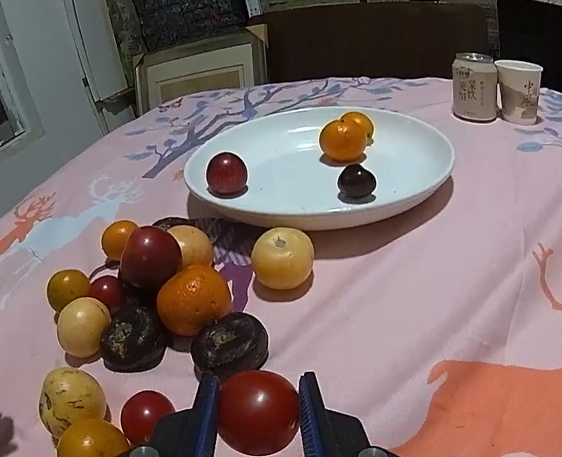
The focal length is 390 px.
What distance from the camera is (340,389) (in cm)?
18.0

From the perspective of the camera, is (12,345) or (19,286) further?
(19,286)

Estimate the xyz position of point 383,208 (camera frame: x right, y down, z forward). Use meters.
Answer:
(0.071, -0.015, 0.262)

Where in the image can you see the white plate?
(421,185)

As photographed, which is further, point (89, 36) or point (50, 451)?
point (89, 36)

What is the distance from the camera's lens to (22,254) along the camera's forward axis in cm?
36.7

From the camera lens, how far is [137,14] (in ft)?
5.267

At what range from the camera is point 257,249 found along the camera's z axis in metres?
0.254

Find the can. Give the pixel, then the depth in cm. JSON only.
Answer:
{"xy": [475, 85], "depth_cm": 45.1}

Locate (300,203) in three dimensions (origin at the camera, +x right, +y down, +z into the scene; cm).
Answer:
(1.7, -2.1, 33.1)

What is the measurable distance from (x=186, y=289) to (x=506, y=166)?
340 mm

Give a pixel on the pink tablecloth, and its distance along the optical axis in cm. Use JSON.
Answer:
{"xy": [478, 298], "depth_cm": 20.7}

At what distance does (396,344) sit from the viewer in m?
0.197

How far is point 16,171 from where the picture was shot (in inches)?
48.10

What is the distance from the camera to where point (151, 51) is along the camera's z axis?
5.412 ft

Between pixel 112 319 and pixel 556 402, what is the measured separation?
0.269 m

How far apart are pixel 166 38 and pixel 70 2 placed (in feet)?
1.636

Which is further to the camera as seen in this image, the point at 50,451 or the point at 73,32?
the point at 73,32

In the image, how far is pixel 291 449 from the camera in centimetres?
15.3

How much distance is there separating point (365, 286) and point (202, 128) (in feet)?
1.438
